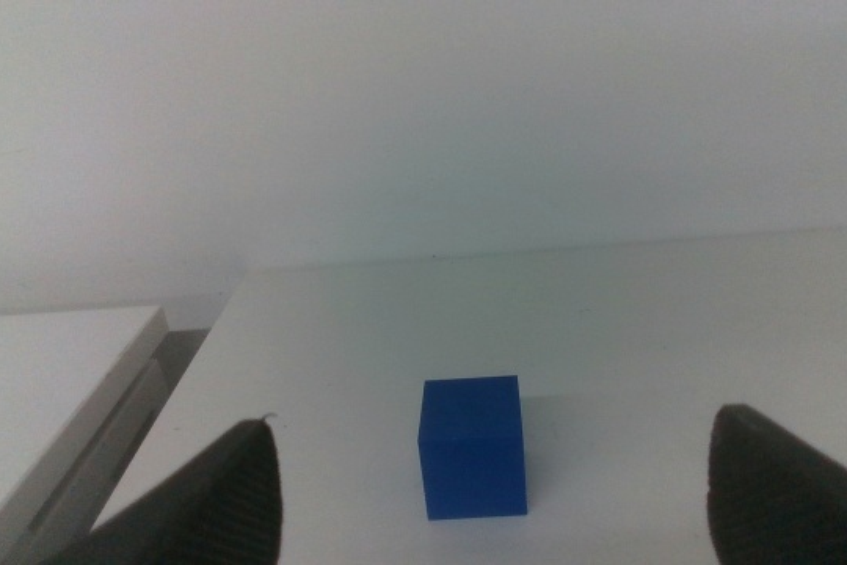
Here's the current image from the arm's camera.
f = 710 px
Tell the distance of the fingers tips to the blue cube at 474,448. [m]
Estimated at 0.223 m.
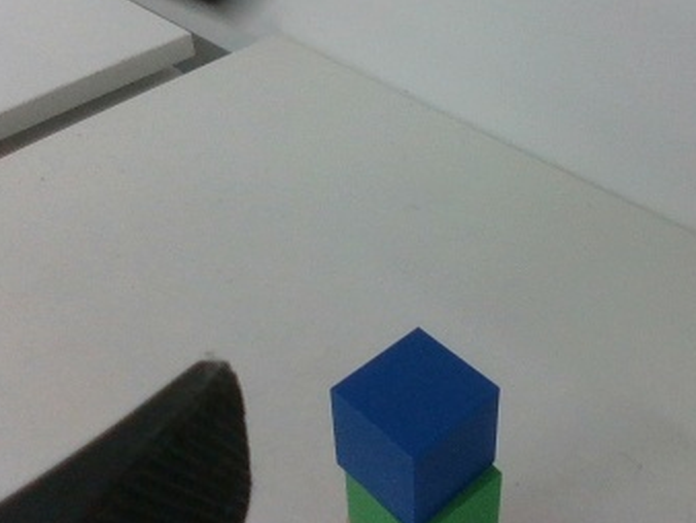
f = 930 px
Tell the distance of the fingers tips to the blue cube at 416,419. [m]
Estimated at 0.256 m.
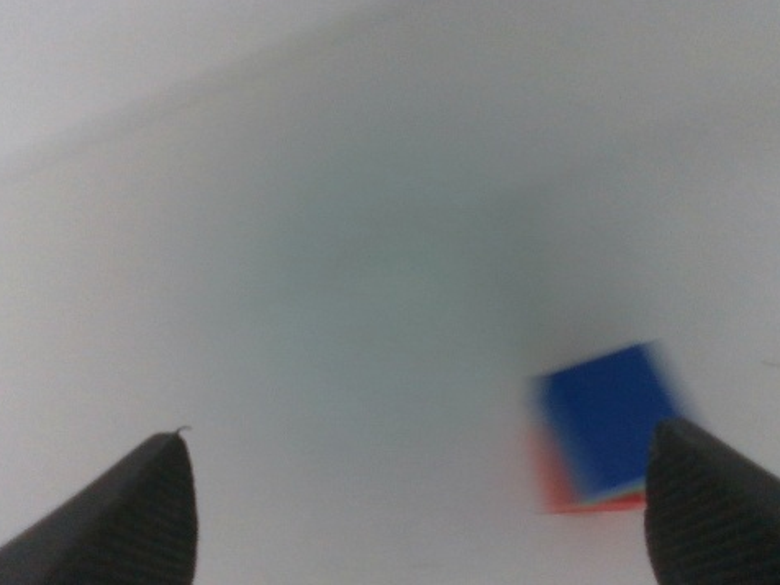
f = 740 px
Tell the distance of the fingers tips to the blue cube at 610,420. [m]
Estimated at 0.180 m.
